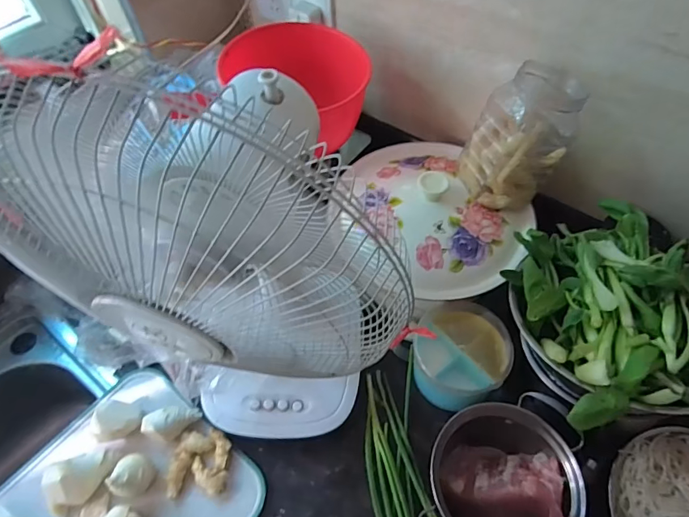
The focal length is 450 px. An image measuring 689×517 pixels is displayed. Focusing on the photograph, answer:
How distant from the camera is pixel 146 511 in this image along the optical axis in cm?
54.4

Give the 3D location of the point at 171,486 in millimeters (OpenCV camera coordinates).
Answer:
(-210, 278, 552)

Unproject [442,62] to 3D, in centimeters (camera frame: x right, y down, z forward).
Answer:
(14.4, -28.6, 64.3)

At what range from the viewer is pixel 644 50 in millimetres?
469

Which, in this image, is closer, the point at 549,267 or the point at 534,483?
the point at 534,483

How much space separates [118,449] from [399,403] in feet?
1.230

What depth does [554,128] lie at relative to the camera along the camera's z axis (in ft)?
1.839

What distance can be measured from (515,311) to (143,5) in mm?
726

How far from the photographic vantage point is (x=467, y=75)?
62.8cm

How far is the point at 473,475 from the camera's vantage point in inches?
19.97

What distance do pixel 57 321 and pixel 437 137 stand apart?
2.193 feet

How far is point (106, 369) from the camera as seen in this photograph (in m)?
0.676

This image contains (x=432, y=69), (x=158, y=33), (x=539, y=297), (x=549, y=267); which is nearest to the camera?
(x=539, y=297)

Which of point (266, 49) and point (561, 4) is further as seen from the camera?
point (266, 49)

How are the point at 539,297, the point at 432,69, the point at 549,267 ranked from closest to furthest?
the point at 539,297 → the point at 549,267 → the point at 432,69

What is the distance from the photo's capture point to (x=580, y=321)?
0.436 meters

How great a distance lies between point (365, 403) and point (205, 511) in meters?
0.232

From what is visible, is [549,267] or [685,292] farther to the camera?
[549,267]

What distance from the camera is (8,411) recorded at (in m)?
0.737

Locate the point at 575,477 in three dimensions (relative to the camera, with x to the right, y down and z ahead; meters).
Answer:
(0.244, 0.231, 0.461)

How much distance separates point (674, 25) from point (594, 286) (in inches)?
10.83

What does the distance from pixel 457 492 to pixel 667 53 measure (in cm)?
52.6

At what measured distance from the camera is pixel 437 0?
59.3 centimetres
